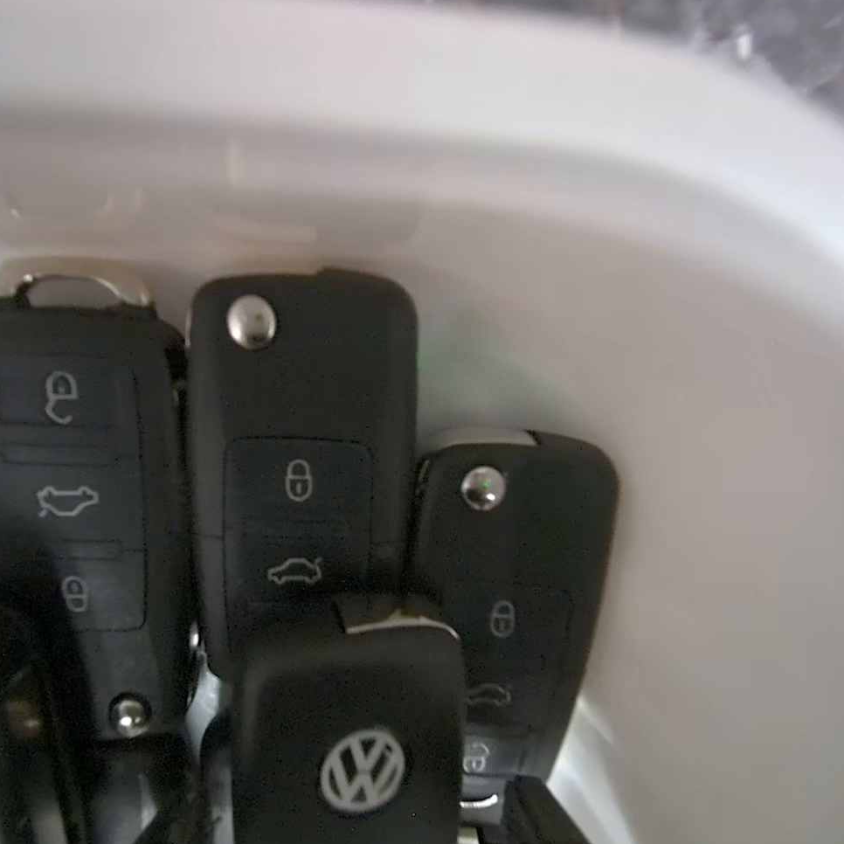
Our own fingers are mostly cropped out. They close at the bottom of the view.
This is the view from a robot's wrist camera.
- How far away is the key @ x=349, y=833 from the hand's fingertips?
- 1.7 centimetres away.
